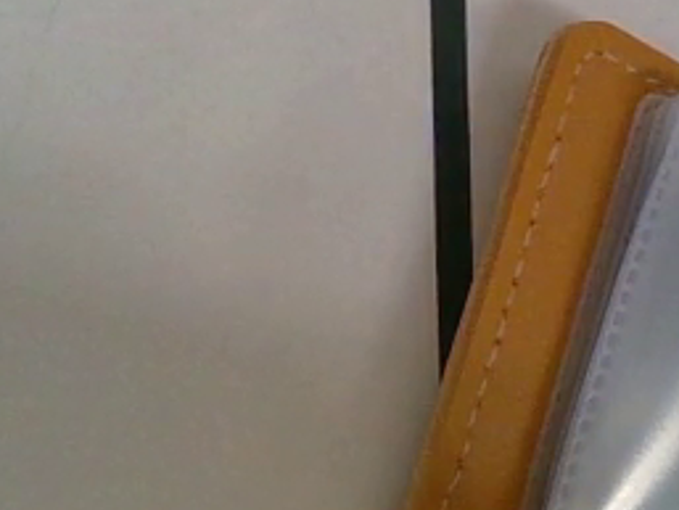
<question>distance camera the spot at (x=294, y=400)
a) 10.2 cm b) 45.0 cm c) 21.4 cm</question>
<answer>a</answer>
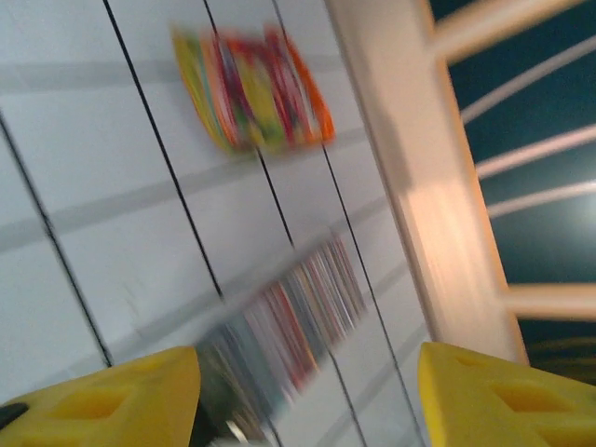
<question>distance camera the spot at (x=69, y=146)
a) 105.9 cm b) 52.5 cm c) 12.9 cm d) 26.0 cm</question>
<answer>d</answer>
